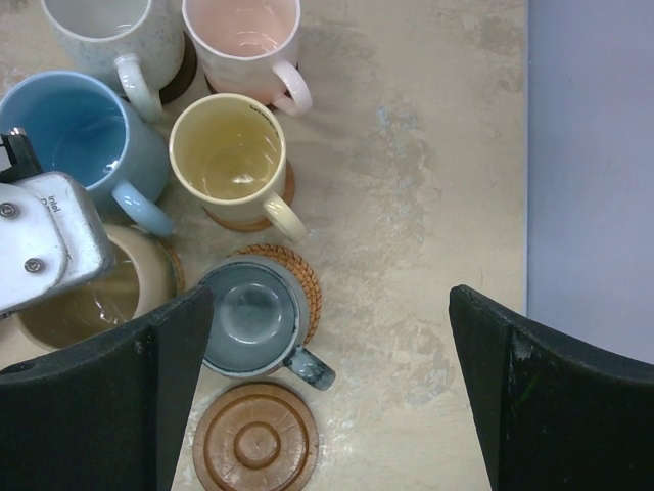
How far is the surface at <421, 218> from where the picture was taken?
Maybe 40.1 cm.
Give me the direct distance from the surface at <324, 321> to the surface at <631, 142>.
roughly 30.2 cm
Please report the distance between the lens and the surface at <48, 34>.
Depth: 37.4 cm.
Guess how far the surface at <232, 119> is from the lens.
The depth is 30.9 cm.
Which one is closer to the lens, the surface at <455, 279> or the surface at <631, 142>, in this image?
It's the surface at <631, 142>.
